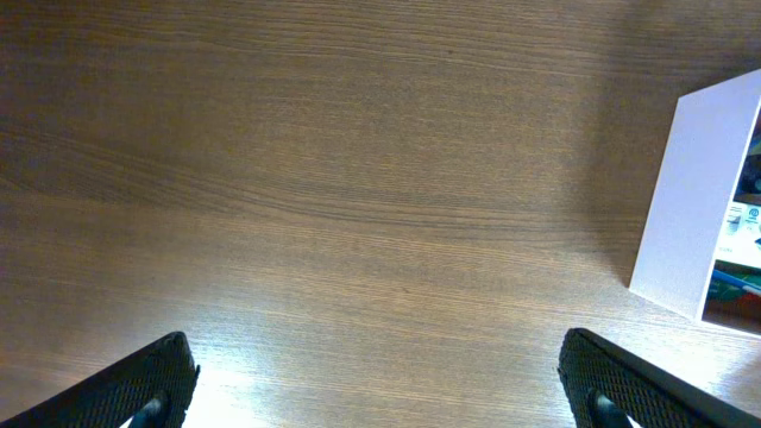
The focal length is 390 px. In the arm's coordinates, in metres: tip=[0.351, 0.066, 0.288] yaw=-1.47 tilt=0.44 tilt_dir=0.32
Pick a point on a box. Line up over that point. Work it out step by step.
Box: pixel (696, 274)
Going straight down, the gripper lands at: (411, 240)
Gap right in the image: about 0.221 m
Gap up in the image: about -0.013 m
Image right, in the arm's axes = (cos(yaw), sin(yaw)) = (cos(-1.47), sin(-1.47)) = (0.101, -0.995)
Image up, in the arm's axes = (-sin(yaw), cos(yaw)) = (0.995, 0.101)
Move = gap right * image right + gap up * image up = 0.221 * (0.101, -0.995) + (-0.013) * (0.995, 0.101) = (0.009, -0.221) m
New position = tip + move = (0.351, 0.066) + (0.009, -0.221) = (0.360, -0.155) m
Distance to move = sqrt(0.009^2 + (-0.221)^2) = 0.221 m
Lined up before the move (within 0.02 m)? 0.221 >= 0.02, so no
